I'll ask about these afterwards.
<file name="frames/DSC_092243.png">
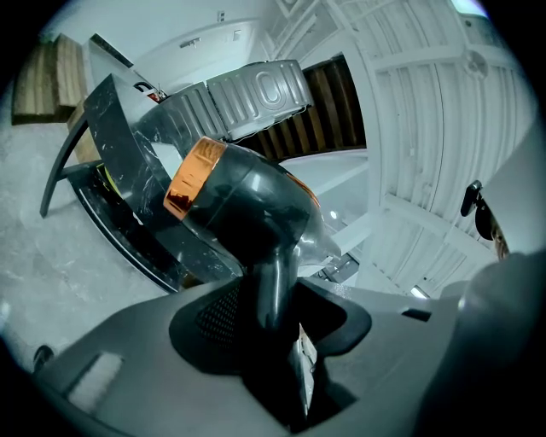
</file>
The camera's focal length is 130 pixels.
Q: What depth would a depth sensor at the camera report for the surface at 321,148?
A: 188 centimeters
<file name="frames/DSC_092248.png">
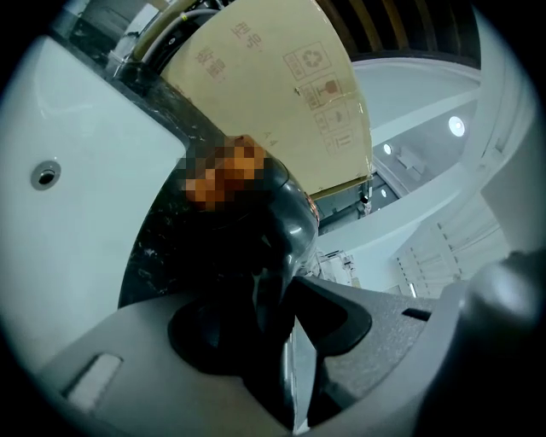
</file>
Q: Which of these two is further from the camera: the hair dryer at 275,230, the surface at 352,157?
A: the surface at 352,157
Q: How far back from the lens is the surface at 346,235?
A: 112 centimeters
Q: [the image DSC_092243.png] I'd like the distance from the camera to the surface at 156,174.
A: 31 centimeters
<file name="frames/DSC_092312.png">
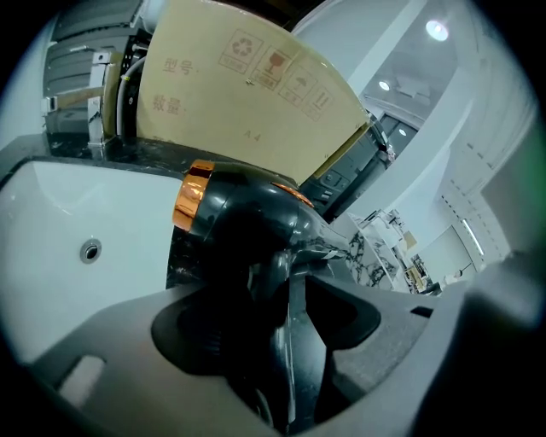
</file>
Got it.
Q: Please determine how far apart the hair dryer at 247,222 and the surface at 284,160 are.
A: 30 centimeters
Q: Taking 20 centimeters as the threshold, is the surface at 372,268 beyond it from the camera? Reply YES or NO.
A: YES
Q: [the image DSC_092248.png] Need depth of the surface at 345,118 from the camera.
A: 21 centimeters
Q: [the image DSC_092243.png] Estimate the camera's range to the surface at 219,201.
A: 9 centimeters
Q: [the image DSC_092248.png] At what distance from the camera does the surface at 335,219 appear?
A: 136 centimeters
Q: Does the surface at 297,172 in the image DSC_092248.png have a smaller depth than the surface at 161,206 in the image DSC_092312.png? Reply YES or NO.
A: NO
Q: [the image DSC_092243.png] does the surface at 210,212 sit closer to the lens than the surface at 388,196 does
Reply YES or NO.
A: YES
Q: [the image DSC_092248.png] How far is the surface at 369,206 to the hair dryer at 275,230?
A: 170 centimeters
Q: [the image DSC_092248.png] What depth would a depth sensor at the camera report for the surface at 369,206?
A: 132 centimeters
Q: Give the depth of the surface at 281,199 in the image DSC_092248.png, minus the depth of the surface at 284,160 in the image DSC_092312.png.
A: -26 centimeters
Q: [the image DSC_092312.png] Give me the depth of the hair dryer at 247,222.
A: 9 centimeters
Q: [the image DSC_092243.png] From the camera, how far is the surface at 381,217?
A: 172 centimeters
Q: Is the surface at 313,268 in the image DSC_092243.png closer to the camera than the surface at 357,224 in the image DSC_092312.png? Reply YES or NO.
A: NO
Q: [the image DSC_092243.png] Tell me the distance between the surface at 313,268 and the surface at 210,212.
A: 177 centimeters
